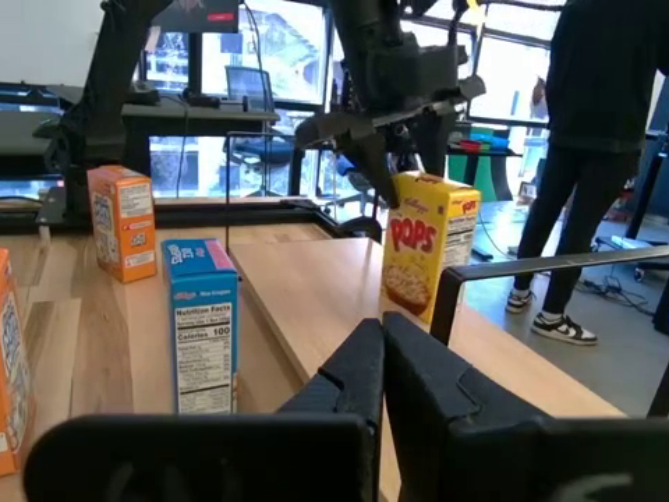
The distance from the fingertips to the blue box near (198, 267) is 21 centimeters.
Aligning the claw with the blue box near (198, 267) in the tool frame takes 10 centimeters to the left and 6 centimeters down.
